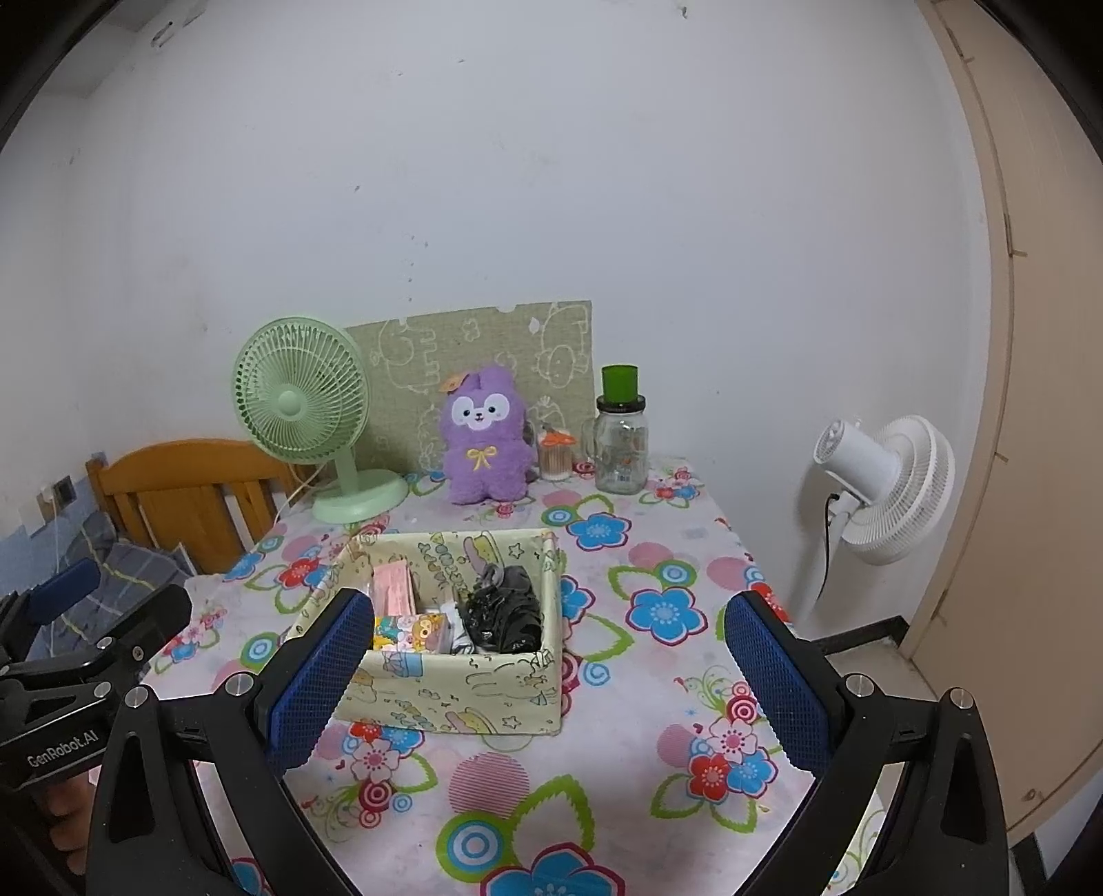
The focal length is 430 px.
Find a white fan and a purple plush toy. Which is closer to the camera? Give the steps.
White fan: at (897, 474), depth ≈ 55.9 cm
Purple plush toy: at (488, 458), depth ≈ 62.8 cm
Comparison: 55.9 < 62.8
Answer: white fan
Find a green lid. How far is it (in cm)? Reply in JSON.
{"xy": [618, 378], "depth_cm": 58.1}
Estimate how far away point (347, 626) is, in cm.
9.2
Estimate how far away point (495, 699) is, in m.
0.259
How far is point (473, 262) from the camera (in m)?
0.637
